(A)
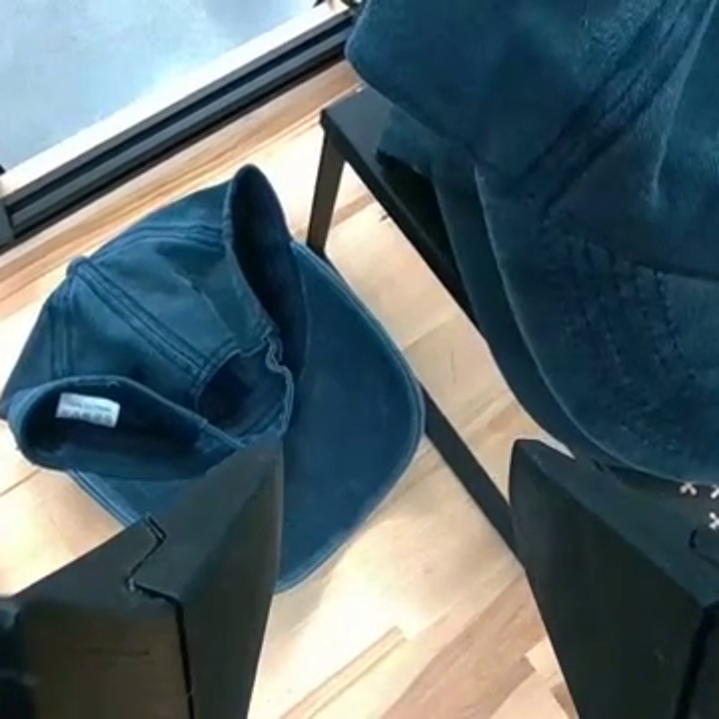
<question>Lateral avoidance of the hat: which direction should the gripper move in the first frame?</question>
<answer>Right.</answer>
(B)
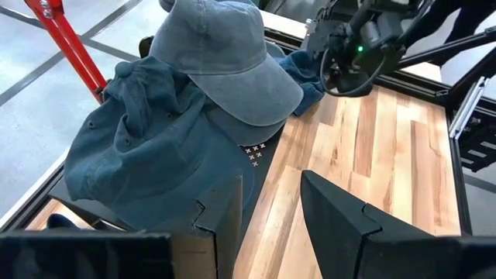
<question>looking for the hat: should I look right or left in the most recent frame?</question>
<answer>Left.</answer>
